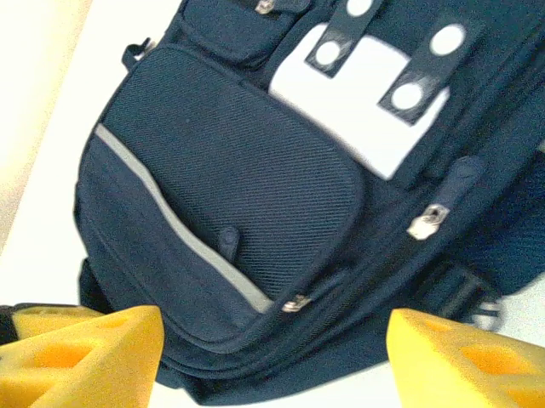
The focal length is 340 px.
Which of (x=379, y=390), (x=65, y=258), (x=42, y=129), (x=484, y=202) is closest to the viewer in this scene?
(x=484, y=202)

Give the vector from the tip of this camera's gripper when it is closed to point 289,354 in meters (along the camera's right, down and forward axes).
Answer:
(0.010, 0.054, 0.100)

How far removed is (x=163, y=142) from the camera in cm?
26.6

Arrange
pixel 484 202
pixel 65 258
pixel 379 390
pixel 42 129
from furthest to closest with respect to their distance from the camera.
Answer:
1. pixel 42 129
2. pixel 65 258
3. pixel 379 390
4. pixel 484 202

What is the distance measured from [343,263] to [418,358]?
4.23 inches

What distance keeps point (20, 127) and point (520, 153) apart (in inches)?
26.93

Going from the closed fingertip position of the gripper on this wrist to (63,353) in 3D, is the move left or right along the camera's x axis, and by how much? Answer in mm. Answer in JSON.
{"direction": "left", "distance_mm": 46}

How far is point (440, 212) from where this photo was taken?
164 mm

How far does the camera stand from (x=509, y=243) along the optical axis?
0.16 m

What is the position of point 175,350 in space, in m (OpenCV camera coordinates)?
(-0.063, 0.097, 0.221)

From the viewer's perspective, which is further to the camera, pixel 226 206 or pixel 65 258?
pixel 65 258

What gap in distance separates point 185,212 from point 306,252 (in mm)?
101

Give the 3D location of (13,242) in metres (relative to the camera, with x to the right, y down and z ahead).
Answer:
(-0.416, 0.062, 0.534)

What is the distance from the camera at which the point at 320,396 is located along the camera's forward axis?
24.3 centimetres

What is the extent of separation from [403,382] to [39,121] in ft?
2.23

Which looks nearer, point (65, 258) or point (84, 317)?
point (84, 317)

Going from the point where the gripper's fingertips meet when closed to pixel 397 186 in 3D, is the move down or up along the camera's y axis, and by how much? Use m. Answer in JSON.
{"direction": "up", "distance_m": 0.043}

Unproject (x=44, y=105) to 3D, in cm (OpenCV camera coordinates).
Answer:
(-39.1, -17.0, 57.2)

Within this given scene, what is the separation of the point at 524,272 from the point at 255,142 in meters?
0.17

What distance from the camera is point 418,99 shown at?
7.05 inches

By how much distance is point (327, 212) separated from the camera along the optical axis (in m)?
0.19

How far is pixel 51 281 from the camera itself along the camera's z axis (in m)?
0.46

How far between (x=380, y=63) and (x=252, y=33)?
105mm

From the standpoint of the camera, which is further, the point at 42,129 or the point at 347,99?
the point at 42,129

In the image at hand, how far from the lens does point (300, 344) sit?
0.19m

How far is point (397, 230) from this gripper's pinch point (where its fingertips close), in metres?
0.10

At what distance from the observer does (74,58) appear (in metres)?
0.53
